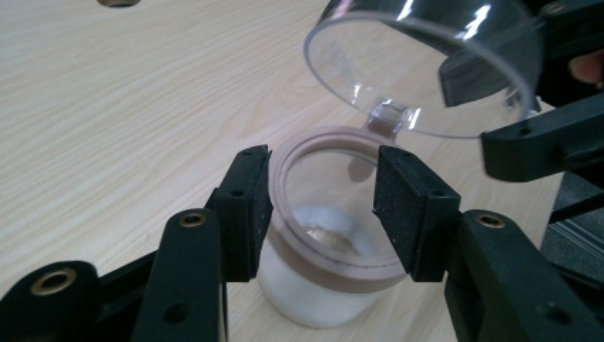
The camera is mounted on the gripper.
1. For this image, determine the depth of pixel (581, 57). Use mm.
Around 141 mm
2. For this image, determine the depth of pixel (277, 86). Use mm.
Around 319 mm
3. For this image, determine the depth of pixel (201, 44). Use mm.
Around 345 mm
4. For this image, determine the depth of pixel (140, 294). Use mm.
Around 66 mm
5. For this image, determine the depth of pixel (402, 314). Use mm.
Around 197 mm
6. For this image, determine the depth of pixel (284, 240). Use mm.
Around 120 mm
